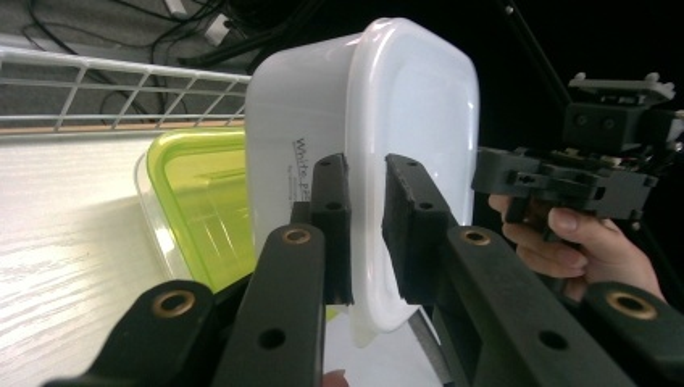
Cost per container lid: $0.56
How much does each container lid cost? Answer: $0.56 per lid
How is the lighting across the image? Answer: It is uneven, with a bright glare on the pale surface at the left and deep darkness at the upper right.
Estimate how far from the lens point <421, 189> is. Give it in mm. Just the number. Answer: 91
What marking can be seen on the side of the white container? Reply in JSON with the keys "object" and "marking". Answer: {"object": "white container", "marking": "small dark printed text beginning with the word White"}
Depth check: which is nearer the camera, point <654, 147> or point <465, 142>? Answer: point <465, 142>
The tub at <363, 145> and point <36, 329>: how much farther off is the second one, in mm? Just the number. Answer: 22
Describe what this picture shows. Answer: A black gripper is around the edge of a white lidded plastic container, with a green-lidded container on a pale surface beside it and a hand holding a black device at the right.
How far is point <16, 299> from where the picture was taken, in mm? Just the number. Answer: 134
